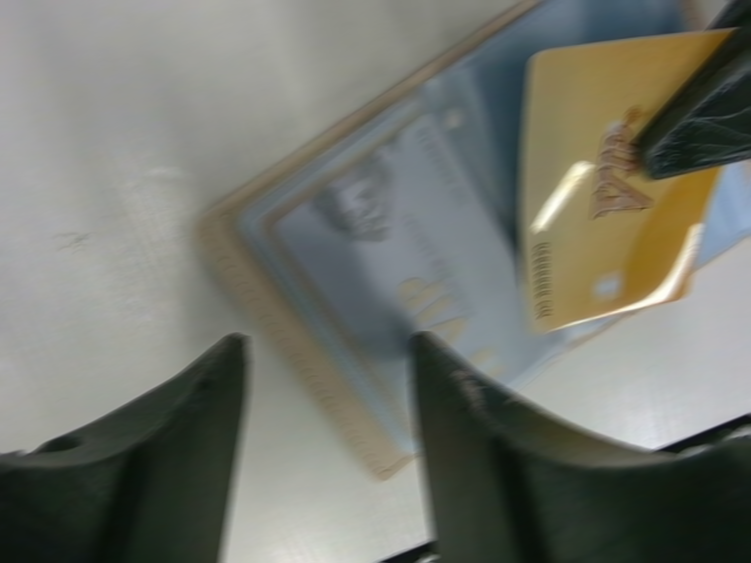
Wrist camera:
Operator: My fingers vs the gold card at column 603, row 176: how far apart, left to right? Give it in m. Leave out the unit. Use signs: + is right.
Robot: +0.075
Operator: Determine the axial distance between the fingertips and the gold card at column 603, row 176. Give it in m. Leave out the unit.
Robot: 0.027
